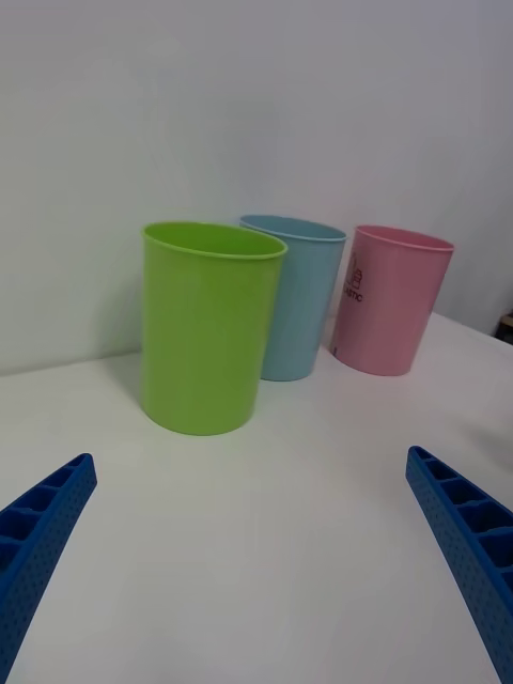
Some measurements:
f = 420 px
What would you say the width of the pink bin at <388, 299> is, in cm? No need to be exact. approx. 14 centimeters
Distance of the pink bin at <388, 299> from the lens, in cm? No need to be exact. approx. 61 centimeters
